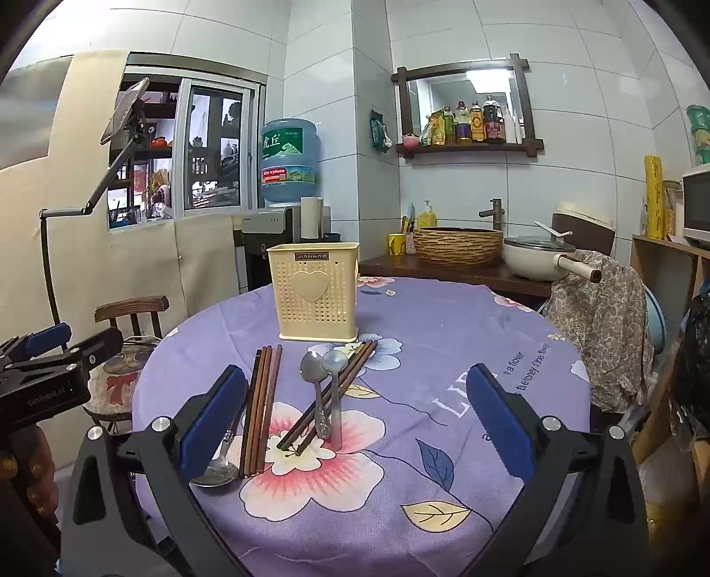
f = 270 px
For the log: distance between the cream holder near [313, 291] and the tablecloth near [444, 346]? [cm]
Around 22.2 centimetres.
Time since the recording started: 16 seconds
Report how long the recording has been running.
16 seconds
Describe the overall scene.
A round table with a purple floral cover stands in a white-tiled room, holding a cream basket, chopsticks and some metal utensils. Behind it are a counter with a faucet and a woven basket, a mirror with a shelf of bottles, a large blue water bottle and a window. Dark gripper jaws with blue pads reach in from the bottom of the view.
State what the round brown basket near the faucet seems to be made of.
Woven wicker or similar
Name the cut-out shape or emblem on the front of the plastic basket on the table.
A heart
